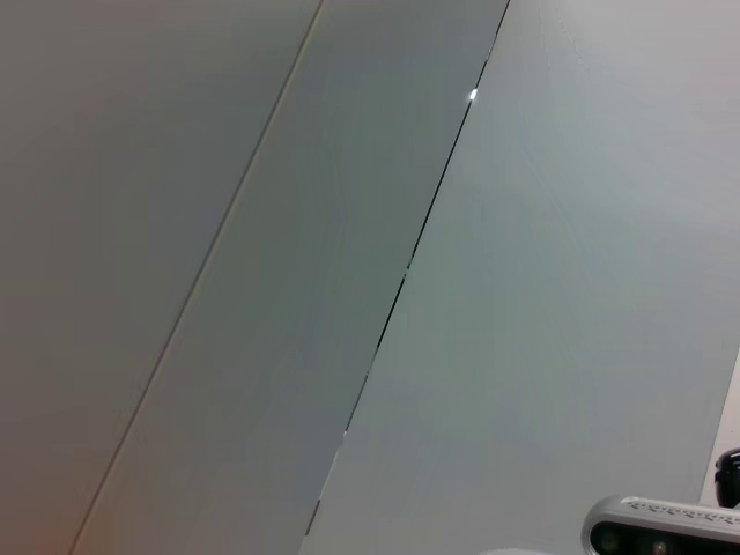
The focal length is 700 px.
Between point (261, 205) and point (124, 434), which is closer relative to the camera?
point (124, 434)

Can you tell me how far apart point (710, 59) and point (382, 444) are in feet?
2.10

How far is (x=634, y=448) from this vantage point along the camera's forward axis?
0.78 meters

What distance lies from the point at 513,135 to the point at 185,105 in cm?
57.2

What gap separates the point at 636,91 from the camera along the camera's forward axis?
92.0 cm

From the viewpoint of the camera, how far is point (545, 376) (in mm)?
831

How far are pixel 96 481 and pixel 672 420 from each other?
590 mm

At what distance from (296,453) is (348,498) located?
0.389 feet

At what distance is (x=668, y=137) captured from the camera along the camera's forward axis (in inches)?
34.80

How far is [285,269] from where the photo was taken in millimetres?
665

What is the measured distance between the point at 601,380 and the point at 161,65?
0.59 metres

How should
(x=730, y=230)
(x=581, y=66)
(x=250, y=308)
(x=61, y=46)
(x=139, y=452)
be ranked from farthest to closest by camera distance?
(x=581, y=66)
(x=730, y=230)
(x=250, y=308)
(x=139, y=452)
(x=61, y=46)

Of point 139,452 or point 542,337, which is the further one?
point 542,337

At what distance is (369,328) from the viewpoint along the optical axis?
0.87 meters

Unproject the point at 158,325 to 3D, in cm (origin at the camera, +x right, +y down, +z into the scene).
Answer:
(-15.1, 3.3, 52.6)

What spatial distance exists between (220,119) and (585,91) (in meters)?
0.59

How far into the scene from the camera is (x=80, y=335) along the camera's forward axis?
0.46m

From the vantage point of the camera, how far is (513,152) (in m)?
0.95

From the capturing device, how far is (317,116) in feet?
2.14

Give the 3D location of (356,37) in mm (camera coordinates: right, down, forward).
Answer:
(-5, -236, 686)

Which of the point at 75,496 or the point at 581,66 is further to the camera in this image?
the point at 581,66

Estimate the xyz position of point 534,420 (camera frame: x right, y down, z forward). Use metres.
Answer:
(0.200, 0.162, 0.818)

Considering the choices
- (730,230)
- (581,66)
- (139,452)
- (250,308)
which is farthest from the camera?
(581,66)
